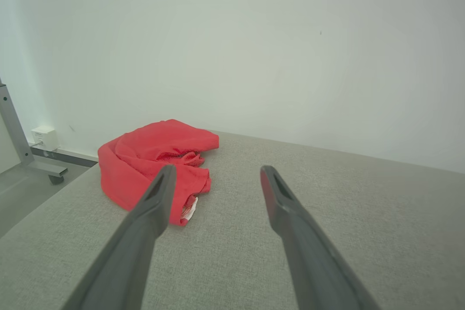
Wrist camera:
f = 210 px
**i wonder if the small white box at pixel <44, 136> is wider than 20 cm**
No

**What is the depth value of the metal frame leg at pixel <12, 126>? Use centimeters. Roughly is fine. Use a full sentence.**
The range from the camera to the metal frame leg at pixel <12, 126> is 77 cm.

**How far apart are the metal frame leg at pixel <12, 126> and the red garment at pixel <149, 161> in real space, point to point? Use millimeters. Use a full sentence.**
The direct distance between the metal frame leg at pixel <12, 126> and the red garment at pixel <149, 161> works out to 799 mm.

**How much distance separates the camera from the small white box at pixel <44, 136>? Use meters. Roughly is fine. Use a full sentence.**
Looking through the camera, the small white box at pixel <44, 136> is about 0.87 m away.

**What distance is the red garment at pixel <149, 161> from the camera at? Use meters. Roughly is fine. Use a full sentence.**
From where the picture was taken, the red garment at pixel <149, 161> is about 0.32 m away.

